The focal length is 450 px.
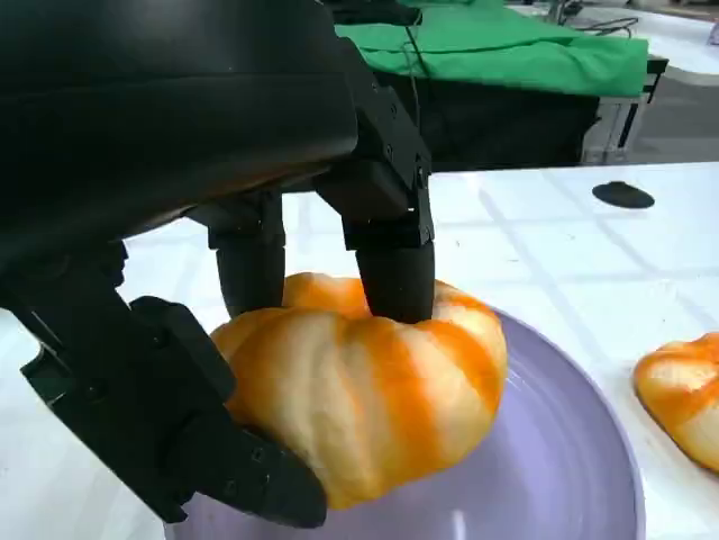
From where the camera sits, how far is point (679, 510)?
189 millimetres

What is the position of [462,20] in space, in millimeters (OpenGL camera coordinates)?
(192, 501, -873)

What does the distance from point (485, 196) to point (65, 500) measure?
0.41m

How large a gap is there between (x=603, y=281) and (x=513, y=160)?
15.90 inches

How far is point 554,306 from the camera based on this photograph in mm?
306

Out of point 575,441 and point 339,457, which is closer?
point 339,457

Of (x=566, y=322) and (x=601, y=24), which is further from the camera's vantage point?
(x=601, y=24)

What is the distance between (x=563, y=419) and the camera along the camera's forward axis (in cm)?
21.2

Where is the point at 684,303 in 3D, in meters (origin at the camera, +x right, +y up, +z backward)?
(0.224, -0.022, -0.307)

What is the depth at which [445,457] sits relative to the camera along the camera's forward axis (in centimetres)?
11.9

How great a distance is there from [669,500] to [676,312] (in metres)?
0.15

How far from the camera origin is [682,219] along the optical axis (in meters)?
0.41

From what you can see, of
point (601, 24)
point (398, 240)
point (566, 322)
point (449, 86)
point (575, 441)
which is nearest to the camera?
point (398, 240)

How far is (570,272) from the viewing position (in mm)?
340

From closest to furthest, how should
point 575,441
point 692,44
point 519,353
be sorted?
point 575,441
point 519,353
point 692,44

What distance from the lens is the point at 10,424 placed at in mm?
227

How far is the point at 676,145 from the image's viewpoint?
7.225ft

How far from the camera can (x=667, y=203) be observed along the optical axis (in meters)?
0.44

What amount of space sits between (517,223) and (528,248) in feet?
0.14

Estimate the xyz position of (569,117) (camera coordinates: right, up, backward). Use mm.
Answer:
(305, 232, -658)

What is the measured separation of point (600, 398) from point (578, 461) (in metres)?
0.03

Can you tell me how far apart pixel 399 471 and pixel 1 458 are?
0.691 ft

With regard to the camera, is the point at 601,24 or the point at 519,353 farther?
the point at 601,24
